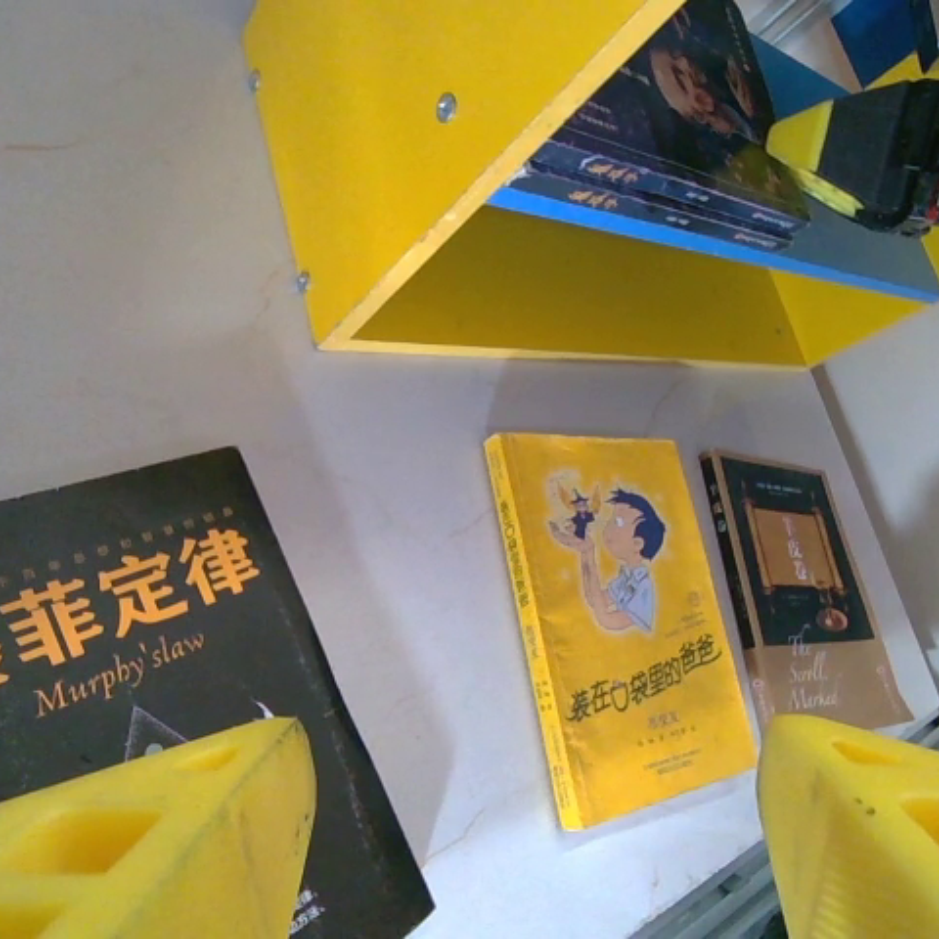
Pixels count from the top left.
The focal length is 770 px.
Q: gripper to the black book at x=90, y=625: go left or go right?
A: Left
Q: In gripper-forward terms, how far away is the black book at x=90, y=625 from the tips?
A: 149mm
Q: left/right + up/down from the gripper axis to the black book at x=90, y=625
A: 156mm to the left, 95mm down
